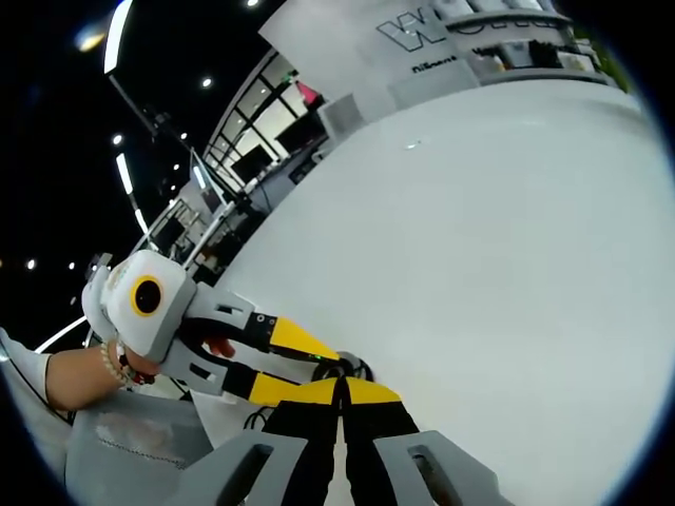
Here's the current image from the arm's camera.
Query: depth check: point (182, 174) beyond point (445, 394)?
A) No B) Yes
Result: B) Yes
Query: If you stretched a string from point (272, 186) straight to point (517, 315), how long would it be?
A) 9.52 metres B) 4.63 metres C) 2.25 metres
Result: C) 2.25 metres
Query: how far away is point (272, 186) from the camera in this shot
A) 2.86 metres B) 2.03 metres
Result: B) 2.03 metres
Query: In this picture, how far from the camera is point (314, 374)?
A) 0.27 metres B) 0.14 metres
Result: B) 0.14 metres
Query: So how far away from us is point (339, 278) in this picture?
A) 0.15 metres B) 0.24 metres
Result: B) 0.24 metres
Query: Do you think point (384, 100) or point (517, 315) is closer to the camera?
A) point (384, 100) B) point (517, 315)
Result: B) point (517, 315)
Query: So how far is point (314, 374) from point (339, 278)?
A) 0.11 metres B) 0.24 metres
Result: A) 0.11 metres
